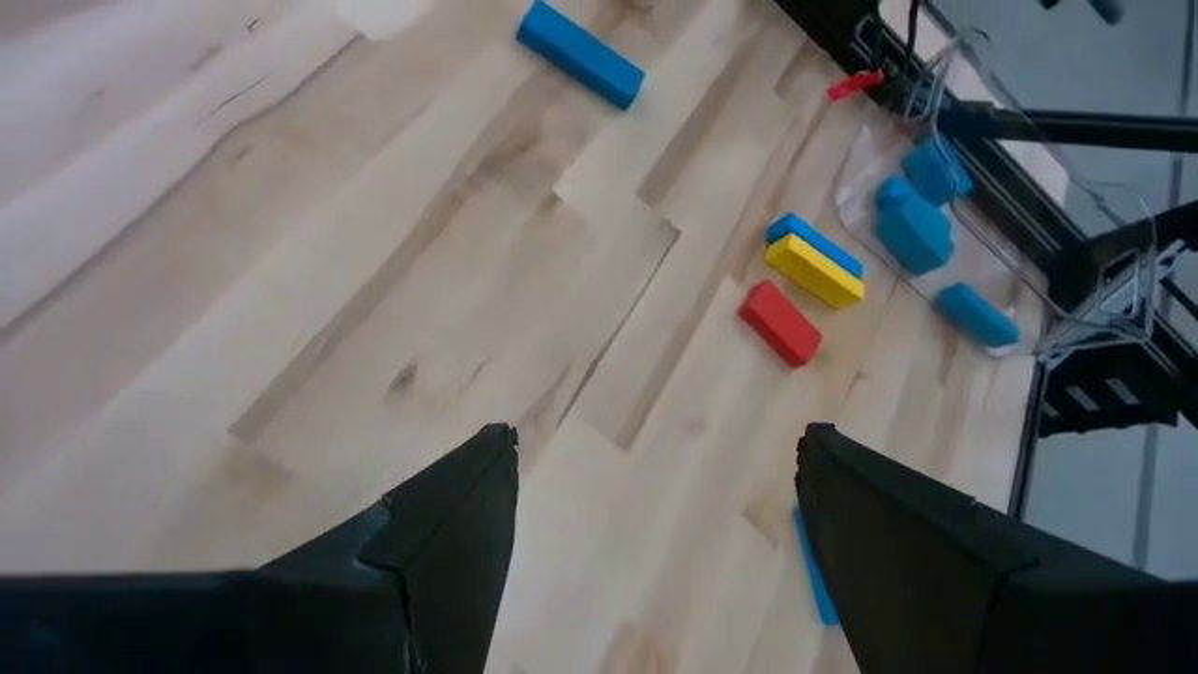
the blue brick at (963, 306) vs the yellow block at (792, 255) farther ... blue brick
depth to the red block at (772, 315) (centimetres) ... 42.6
the red block at (772, 315) longest dimension (centimetres) ... 6.5
the yellow block at (792, 255) to the red block at (772, 315) straight line (centimetres) ... 5.1
